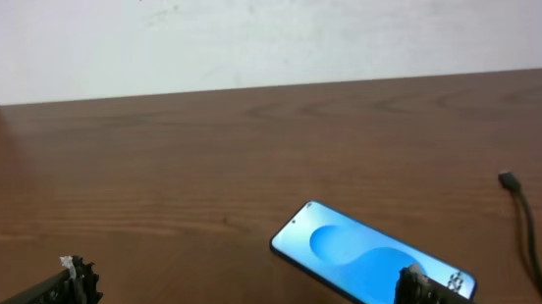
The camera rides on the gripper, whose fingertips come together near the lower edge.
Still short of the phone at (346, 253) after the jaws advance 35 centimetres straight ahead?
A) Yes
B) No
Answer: B)
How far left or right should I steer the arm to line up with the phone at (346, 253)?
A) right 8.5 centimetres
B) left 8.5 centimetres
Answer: A)
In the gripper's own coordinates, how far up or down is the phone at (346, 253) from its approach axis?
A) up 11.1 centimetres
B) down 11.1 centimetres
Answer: B)
